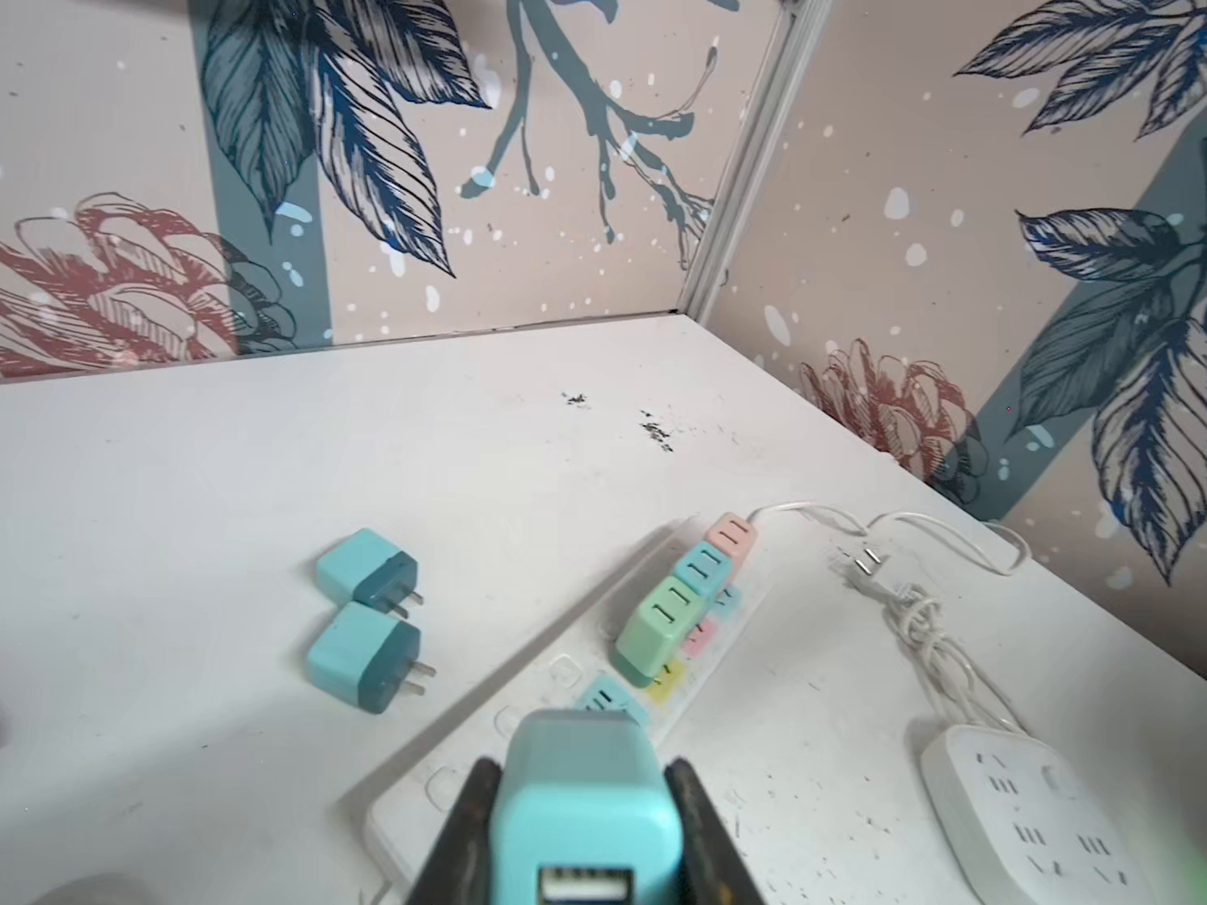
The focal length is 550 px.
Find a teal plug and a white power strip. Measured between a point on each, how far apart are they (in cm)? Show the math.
Teal plug: pixel (586, 820), depth ≈ 7.2 cm
White power strip: pixel (1049, 867), depth ≈ 29.0 cm
Gap across the image ≈ 29.3 cm
Depth gap = 29.0 − 7.2 = 21.8 cm
Total distance = √(gap across the image² + depth gap²) = √(29.3² + 21.8²) = 36.5 cm
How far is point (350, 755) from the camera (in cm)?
27.2
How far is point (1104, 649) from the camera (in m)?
0.49
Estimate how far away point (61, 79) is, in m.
0.36
